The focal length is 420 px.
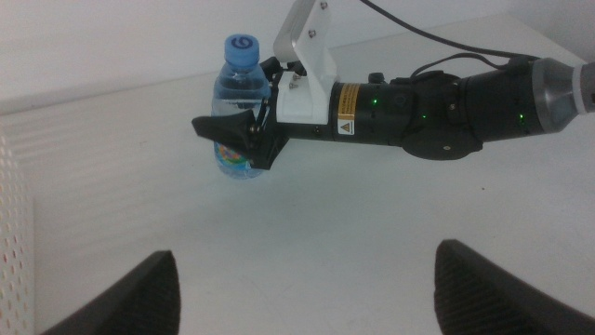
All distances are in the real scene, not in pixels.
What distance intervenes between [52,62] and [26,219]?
0.754 ft

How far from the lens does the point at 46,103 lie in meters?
0.578

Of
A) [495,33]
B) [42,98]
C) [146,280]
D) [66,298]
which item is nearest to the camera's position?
[146,280]

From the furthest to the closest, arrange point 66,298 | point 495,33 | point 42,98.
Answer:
point 495,33 → point 42,98 → point 66,298

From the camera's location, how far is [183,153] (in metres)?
0.526

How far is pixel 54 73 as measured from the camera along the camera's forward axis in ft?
1.810

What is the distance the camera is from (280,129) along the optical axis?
40.5 cm

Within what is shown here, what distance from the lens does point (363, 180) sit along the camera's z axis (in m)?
0.504

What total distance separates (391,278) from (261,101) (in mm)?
213

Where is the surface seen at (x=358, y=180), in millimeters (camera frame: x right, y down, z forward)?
(67, 13, 502)

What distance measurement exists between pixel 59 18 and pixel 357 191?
16.23 inches

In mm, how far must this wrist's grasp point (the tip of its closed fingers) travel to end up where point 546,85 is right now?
262

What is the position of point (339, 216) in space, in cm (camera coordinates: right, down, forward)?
(4.2, 5.1, 46.3)

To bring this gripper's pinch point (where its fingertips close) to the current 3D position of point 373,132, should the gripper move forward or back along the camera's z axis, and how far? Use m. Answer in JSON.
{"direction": "forward", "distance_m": 0.254}

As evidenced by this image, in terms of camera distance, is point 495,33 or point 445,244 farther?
point 495,33

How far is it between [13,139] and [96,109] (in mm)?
105

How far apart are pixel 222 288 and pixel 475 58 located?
56.3cm

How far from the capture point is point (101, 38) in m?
0.543

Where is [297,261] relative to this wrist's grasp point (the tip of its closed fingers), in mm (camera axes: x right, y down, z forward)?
(-8, 63, 303)

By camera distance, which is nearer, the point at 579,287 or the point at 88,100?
the point at 579,287

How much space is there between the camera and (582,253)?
17.21 inches

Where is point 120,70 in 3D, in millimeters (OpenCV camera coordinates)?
(-250, -137, 582)

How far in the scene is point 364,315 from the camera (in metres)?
0.382

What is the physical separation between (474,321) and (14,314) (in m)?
0.351

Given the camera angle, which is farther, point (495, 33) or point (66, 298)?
point (495, 33)

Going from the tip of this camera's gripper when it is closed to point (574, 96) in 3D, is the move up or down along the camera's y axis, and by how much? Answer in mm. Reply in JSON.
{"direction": "up", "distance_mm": 80}

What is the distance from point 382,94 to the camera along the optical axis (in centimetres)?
36.5
